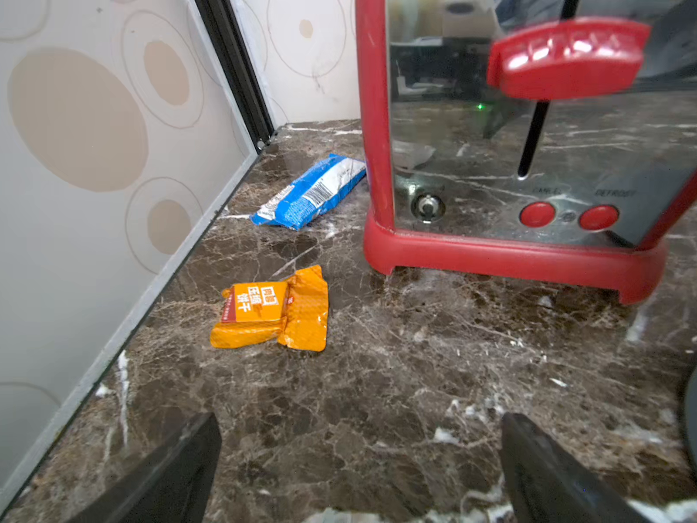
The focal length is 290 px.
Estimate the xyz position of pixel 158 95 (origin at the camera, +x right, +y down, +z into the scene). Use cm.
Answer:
(-20.2, -16.6, 31.9)

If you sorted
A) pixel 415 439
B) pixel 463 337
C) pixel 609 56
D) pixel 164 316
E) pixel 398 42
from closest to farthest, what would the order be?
1. pixel 609 56
2. pixel 398 42
3. pixel 415 439
4. pixel 463 337
5. pixel 164 316

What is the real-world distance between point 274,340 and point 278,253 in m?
0.081

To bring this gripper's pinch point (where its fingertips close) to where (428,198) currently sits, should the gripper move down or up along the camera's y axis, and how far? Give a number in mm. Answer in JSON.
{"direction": "up", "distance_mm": 84}

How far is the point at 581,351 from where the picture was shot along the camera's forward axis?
0.163m

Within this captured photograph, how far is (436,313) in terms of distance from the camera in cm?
19.4

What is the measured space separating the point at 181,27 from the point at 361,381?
41.3 cm

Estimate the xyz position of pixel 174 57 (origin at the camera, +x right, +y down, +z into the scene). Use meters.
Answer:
(-0.195, -0.216, 0.336)

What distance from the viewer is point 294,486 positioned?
14.8 centimetres

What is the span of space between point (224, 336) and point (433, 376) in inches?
5.47

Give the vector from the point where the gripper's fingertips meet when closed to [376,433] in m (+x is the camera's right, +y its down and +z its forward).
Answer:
(0.012, 0.036, 0.061)

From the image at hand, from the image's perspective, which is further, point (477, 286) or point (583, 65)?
point (477, 286)

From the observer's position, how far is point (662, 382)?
0.480 feet

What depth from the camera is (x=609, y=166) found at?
0.127 m

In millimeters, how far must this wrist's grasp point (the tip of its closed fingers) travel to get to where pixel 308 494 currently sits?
79

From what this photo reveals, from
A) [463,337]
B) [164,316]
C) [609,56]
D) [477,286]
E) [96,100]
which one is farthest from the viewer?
[96,100]

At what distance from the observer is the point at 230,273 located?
25.4 cm

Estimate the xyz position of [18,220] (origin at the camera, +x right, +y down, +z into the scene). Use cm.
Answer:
(-23.8, -2.8, 21.8)

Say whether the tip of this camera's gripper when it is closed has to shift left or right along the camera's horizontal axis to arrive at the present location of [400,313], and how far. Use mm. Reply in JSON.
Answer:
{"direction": "right", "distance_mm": 33}

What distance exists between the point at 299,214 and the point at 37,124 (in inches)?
7.92

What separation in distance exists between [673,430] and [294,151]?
389mm

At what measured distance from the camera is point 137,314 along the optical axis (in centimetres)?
30.3

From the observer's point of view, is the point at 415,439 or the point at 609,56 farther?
the point at 415,439

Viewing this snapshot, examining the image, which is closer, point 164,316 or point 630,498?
point 630,498

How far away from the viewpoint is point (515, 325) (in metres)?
0.179

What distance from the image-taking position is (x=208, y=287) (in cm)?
24.7

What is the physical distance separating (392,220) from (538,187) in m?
0.079
